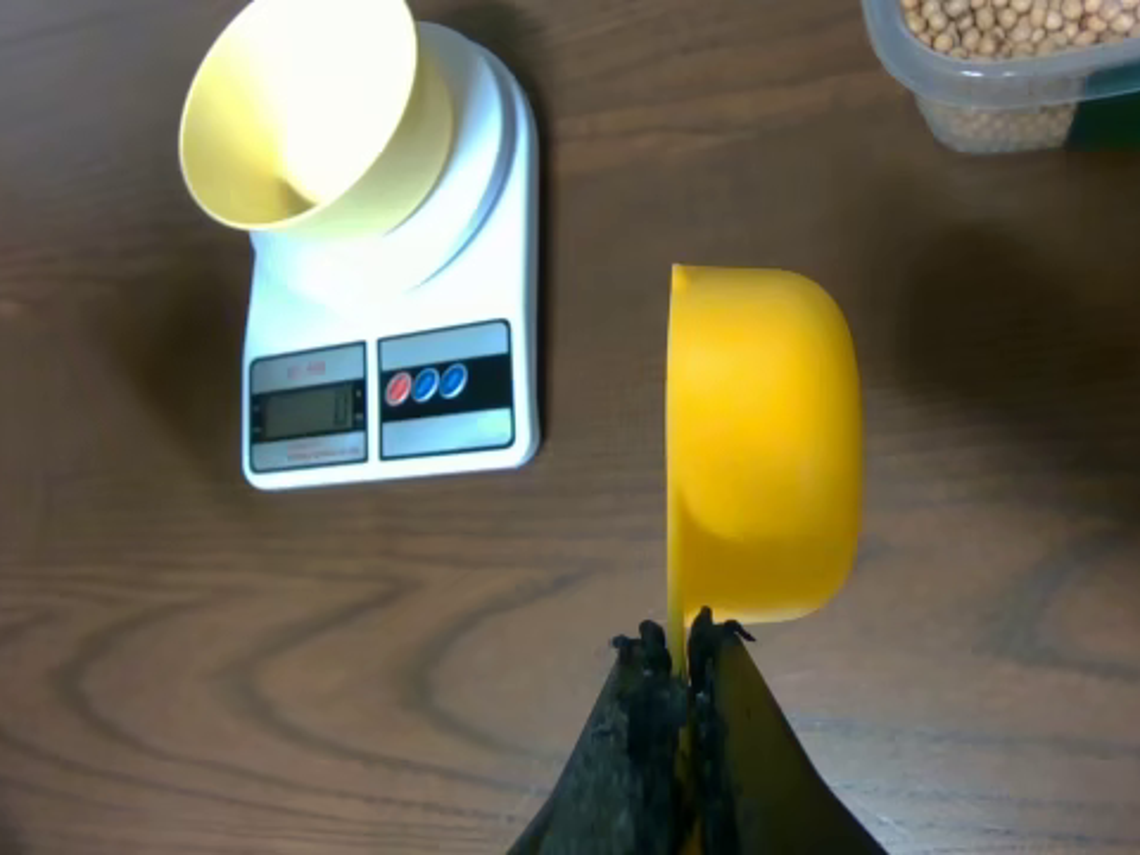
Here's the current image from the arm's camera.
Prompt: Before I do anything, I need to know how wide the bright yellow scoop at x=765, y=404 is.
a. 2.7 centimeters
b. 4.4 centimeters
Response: a

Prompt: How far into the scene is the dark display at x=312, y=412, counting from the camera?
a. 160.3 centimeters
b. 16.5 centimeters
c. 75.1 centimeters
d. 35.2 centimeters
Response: d

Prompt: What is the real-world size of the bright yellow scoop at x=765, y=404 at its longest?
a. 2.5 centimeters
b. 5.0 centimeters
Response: b

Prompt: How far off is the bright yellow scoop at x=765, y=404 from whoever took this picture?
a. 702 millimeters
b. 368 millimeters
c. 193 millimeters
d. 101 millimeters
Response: d

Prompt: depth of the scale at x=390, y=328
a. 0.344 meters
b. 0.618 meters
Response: a

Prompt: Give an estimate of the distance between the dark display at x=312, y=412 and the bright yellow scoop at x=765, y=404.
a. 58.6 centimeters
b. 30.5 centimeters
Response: b

